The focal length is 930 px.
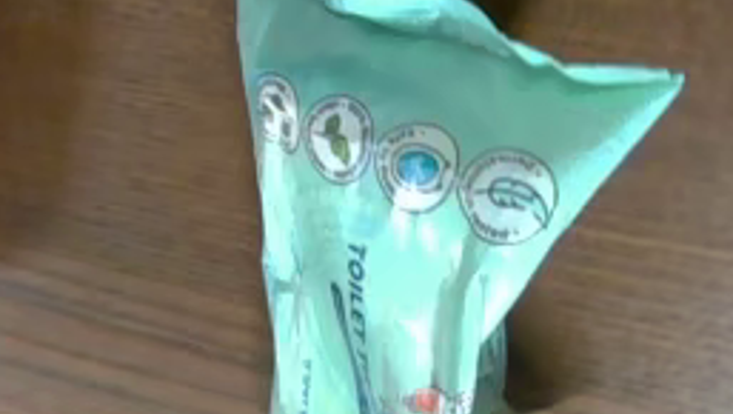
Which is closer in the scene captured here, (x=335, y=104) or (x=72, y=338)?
(x=335, y=104)

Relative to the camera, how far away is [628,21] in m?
0.17

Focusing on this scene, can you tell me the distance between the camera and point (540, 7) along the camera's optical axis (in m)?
0.17

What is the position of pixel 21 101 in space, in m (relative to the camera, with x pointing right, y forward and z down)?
(-0.080, 0.213, -0.025)

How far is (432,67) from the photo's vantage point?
0.476 ft

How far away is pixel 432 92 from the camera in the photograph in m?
0.14

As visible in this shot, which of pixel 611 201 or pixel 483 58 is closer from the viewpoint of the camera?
pixel 483 58

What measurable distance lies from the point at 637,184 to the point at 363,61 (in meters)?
0.07

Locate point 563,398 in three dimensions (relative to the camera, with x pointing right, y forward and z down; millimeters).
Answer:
(43, 203, 41)

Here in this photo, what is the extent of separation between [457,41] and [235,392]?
116 mm

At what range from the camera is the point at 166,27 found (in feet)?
0.64

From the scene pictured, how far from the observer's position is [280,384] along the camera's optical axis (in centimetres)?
19.6

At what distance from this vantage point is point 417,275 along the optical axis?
0.476ft

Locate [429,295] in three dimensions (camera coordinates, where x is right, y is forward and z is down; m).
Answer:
(0.010, 0.145, 0.014)

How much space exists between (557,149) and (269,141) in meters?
0.05

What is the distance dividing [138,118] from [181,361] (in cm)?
6.2

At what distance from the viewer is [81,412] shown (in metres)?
0.24

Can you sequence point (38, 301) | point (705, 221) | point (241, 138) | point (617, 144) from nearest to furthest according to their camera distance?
1. point (617, 144)
2. point (705, 221)
3. point (241, 138)
4. point (38, 301)

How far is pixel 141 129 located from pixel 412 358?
90mm

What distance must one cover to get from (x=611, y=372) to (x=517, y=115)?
8.3 centimetres

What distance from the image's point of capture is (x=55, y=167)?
0.713ft

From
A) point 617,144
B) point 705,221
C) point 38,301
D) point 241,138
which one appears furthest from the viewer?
point 38,301
